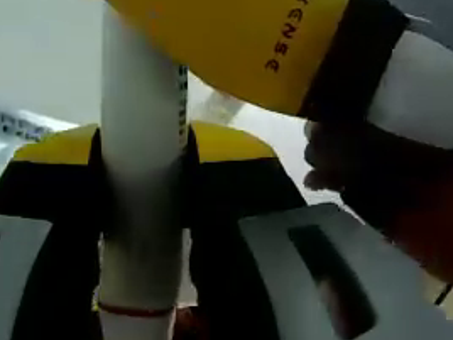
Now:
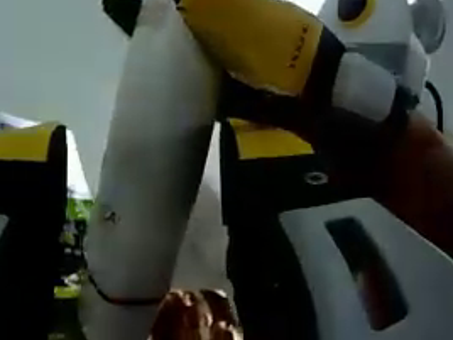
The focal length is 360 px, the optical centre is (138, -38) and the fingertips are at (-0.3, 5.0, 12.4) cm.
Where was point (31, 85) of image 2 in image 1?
[52, 81]
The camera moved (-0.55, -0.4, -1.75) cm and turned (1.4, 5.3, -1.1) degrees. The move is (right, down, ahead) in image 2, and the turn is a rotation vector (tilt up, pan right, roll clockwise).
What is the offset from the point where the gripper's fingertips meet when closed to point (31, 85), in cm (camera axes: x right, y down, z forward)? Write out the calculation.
Match in image 1: (52, 81)
Lens distortion: too large to triangulate
Depth ~ 27.8 cm
Right of the camera ~ -8.9 cm
Down from the camera ~ 10.2 cm
From the fingertips = (right, down, depth) - fingertips = (-8.9, 10.2, 27.8) - (-0.3, 5.0, 12.4) = (-8.6, 5.2, 15.4) cm
If I closed now, would that point be between the fingertips? no
